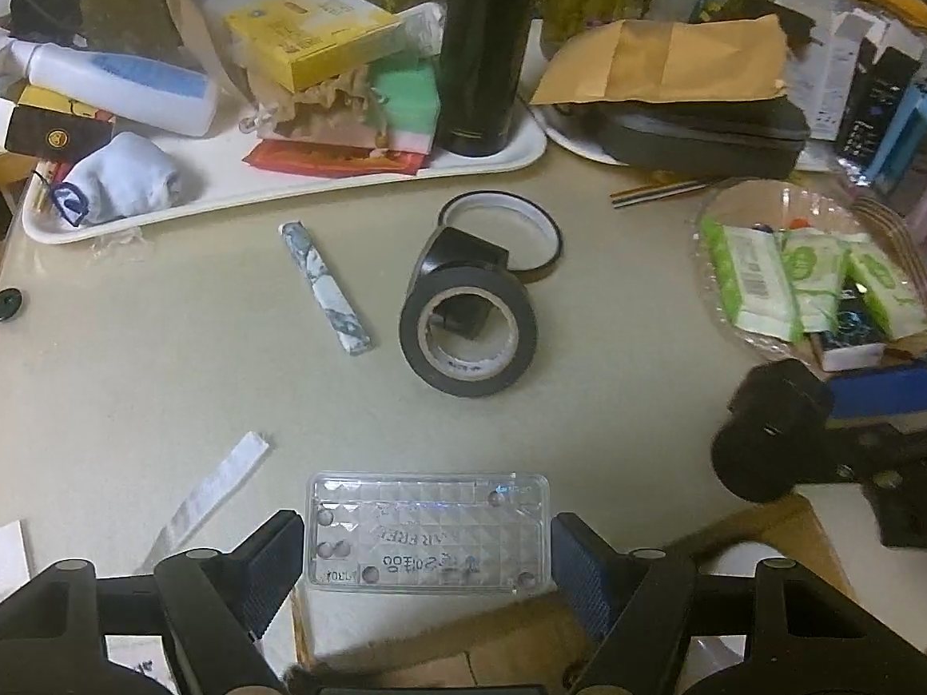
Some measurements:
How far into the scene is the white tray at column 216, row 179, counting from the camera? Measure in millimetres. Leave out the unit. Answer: 416
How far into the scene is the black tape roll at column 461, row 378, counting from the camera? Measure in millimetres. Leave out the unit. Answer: 317
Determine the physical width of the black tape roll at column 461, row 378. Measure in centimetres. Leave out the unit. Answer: 7.1
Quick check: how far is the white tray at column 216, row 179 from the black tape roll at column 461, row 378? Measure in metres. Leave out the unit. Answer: 0.257
